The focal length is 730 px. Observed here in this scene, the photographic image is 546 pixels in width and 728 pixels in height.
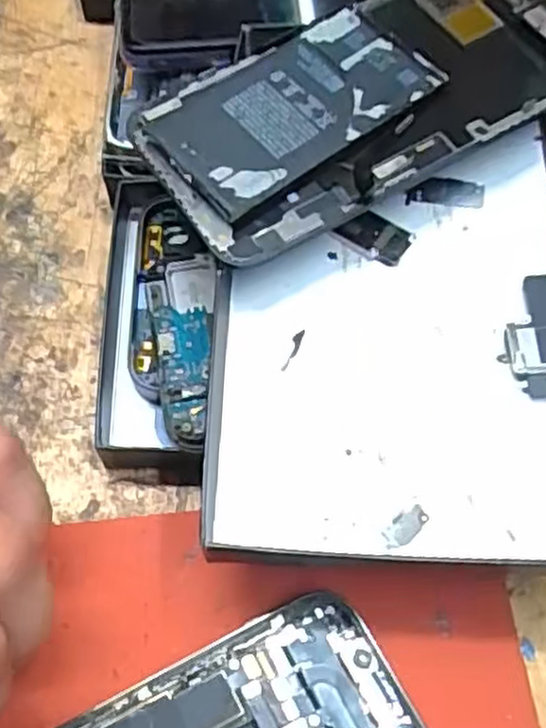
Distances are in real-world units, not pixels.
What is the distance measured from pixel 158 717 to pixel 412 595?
76 mm

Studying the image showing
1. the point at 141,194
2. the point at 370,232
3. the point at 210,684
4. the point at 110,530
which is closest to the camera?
the point at 210,684

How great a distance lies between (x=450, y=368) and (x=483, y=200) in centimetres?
6.0

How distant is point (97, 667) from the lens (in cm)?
19.0

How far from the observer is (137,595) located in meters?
0.199

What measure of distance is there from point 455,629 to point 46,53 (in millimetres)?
271

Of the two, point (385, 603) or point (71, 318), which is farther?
point (71, 318)

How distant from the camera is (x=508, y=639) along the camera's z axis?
0.196 meters

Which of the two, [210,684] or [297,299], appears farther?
[297,299]

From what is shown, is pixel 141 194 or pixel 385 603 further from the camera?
pixel 141 194

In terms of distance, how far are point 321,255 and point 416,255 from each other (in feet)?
0.095

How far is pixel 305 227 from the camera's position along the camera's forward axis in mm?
214

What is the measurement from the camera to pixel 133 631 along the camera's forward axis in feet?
0.639

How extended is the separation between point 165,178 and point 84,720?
15.2 cm

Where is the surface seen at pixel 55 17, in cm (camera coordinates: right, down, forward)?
(-9.2, -14.5, 32.1)

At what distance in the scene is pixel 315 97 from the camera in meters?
0.227

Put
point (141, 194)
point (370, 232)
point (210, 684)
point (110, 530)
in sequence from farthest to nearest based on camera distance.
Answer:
point (141, 194)
point (370, 232)
point (110, 530)
point (210, 684)

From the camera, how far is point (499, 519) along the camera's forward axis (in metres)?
0.187

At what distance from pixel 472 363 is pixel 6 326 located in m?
0.153

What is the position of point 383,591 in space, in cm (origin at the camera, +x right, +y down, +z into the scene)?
(3.1, 6.3, 19.9)

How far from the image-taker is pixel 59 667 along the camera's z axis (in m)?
0.189

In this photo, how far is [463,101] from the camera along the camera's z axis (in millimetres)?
232

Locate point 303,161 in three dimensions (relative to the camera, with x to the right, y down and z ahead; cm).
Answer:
(0.8, -5.7, 21.7)
